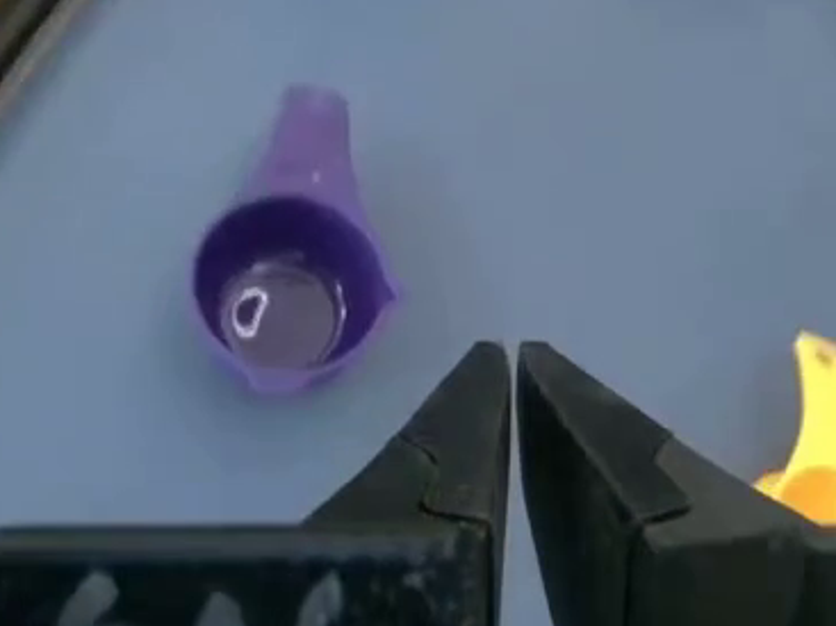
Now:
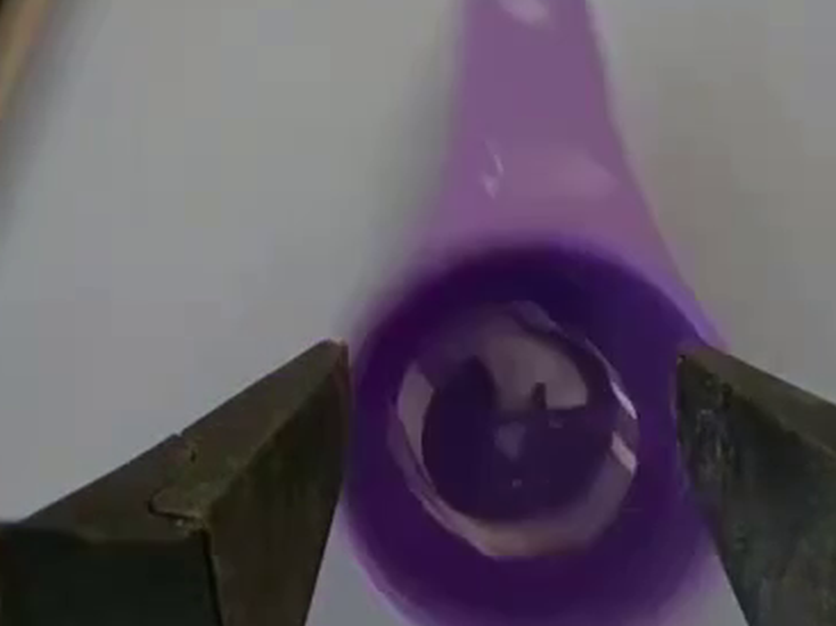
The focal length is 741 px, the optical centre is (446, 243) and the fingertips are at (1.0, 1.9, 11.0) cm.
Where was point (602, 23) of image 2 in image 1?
[355, 126]
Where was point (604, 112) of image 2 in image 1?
[350, 164]
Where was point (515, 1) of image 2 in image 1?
[313, 102]
